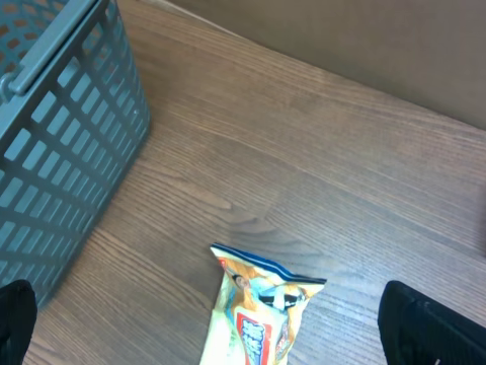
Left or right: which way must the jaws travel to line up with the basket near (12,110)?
left
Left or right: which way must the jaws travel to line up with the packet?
right
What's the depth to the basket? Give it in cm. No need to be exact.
approximately 22 centimetres
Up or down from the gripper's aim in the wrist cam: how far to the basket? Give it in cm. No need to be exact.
up: 2 centimetres
